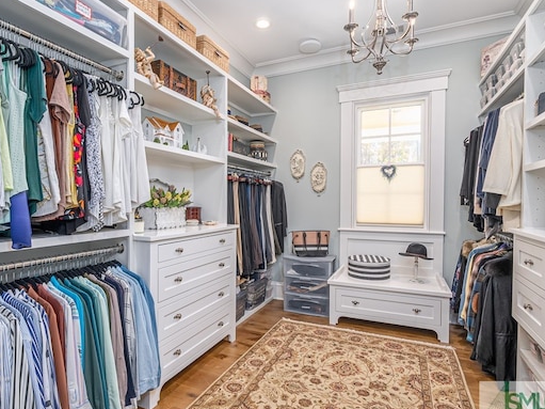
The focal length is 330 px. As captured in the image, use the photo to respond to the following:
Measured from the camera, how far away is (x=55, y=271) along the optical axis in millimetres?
1592

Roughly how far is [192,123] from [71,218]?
164 centimetres

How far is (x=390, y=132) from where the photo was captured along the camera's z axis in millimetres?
3608

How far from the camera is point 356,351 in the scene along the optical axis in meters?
2.59

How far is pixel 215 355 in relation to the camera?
249cm

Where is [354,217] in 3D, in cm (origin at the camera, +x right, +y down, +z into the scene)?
(89, 14, 370)

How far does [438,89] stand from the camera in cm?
336

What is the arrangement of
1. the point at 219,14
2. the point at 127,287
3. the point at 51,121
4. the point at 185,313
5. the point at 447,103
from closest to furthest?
the point at 51,121
the point at 127,287
the point at 185,313
the point at 219,14
the point at 447,103

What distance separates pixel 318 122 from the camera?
383cm

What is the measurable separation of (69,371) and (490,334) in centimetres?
238

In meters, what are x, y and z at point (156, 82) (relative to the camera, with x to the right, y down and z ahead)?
(-0.72, -0.75, 1.98)

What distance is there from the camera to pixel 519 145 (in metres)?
2.20

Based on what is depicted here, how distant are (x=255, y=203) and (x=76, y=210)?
205cm

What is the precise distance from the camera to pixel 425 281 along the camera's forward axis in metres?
3.23

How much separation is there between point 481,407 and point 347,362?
0.78m

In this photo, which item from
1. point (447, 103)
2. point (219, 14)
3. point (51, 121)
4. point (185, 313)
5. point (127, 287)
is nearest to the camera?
point (51, 121)

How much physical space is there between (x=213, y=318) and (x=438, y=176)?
99.8 inches

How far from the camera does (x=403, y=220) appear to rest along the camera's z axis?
11.6ft

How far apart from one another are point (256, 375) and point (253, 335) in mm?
698

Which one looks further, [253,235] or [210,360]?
[253,235]

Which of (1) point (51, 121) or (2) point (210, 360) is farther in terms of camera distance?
(2) point (210, 360)

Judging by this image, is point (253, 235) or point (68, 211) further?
point (253, 235)

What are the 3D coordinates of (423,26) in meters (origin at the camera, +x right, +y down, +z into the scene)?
(1.43, -1.69, 3.23)
